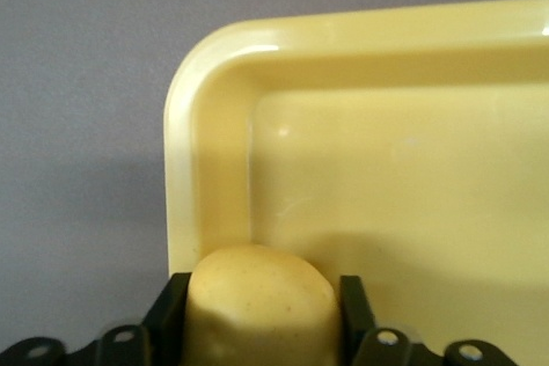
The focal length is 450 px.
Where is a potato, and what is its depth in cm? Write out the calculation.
Location: (262, 327)
Endpoints: (184, 332), (339, 332)
Apparent size = 339 − 184 = 155 px
Actual size ≈ 4.6 cm
Distance = focal length × actual size ÷ apparent size = 450 × 4.6 ÷ 155 = 13.4 cm
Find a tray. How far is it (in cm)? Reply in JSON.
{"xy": [460, 154], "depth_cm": 17.3}
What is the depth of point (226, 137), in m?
0.196
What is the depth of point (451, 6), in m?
0.143
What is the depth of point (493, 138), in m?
0.169
